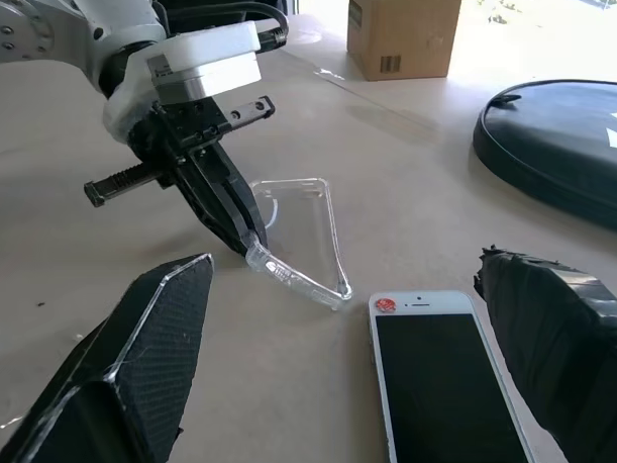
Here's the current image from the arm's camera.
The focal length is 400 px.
### Depth estimate for the surface at x=585, y=297, please. (Unit: millimetres) No need to be exact. Spell it out.
Sixty-seven millimetres.

### ok so the surface at x=241, y=116 and the smartphone at pixel x=450, y=387, which one is further away from the camera in this shot
The surface at x=241, y=116.

### Could you estimate how far the surface at x=560, y=182 is from the camera? (Unit: millimetres) No need to be exact. Spell it out.
Two hundred seventy-three millimetres.

### Estimate the true distance between the smartphone at pixel x=450, y=387 and the surface at x=585, y=297. (Unit: millimetres) No need to be exact. Spell it out.
One hundred twenty-eight millimetres.

### distance from camera to the surface at x=296, y=125? (Unit: millimetres) No need to be exact. Spell it out.
Three hundred ninety-seven millimetres.

### The surface at x=357, y=433 or the surface at x=121, y=59, which one's closer?
The surface at x=357, y=433.

### How far does the surface at x=121, y=59 sit from the surface at x=296, y=125? (Unit: millimetres) No need to be exact. Spell it out.
One hundred ninety-five millimetres.

### Range to the surface at x=585, y=462? (Unit: millimetres) No need to be exact. Spell it out.
Sixty-four millimetres.

